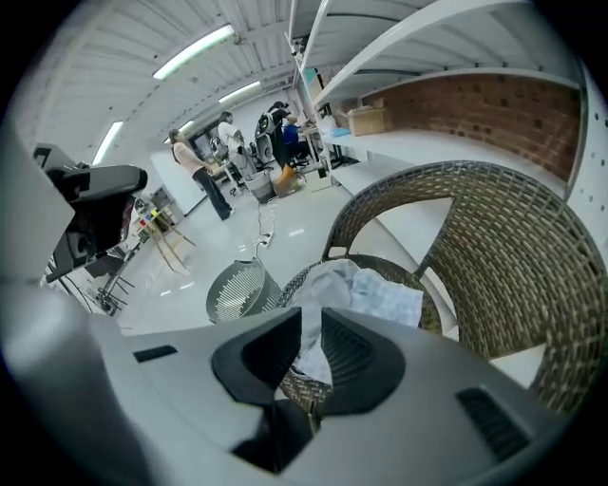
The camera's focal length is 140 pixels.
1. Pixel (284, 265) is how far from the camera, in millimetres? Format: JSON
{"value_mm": 1035}
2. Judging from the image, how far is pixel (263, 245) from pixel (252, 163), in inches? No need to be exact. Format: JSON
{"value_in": 69}
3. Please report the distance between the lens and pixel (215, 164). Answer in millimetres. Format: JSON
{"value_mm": 2526}
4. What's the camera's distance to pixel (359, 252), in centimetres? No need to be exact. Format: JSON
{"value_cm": 91}
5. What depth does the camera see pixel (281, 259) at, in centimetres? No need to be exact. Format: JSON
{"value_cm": 108}
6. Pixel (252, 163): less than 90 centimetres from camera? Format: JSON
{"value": false}
